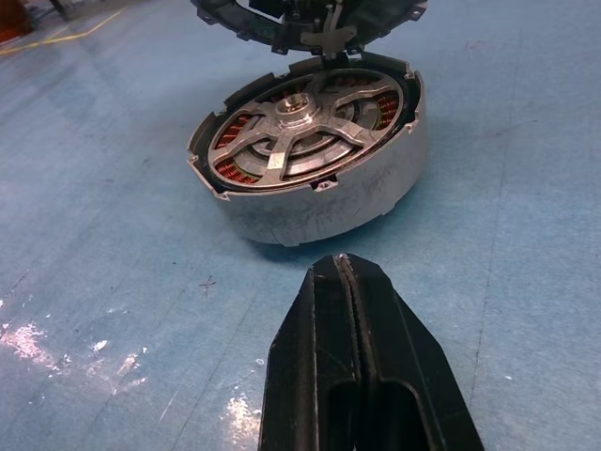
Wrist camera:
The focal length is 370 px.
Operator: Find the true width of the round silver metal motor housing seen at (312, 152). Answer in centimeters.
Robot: approx. 8.0 centimetres
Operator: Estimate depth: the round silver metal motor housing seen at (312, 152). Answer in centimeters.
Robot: approx. 13.5 centimetres
